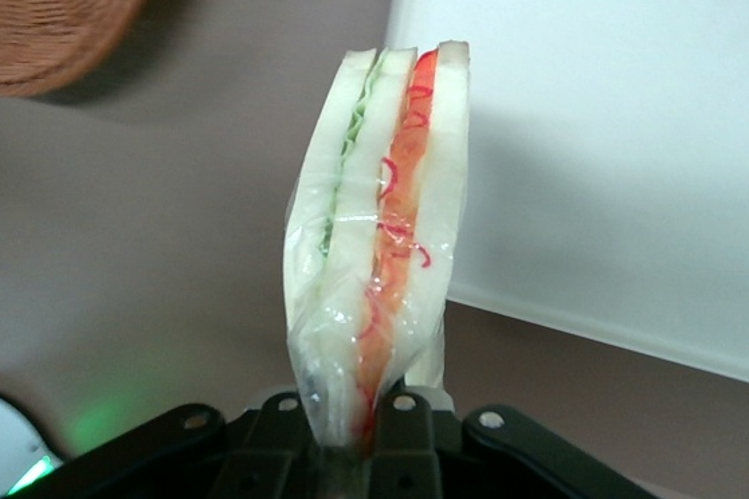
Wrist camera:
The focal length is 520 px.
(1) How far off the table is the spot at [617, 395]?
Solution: 0.0 inches.
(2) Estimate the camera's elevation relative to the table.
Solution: 13.9 inches.
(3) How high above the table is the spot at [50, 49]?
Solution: 1.0 inches.
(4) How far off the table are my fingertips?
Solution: 8.6 inches.
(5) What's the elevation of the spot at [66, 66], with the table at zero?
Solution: 2.0 inches.
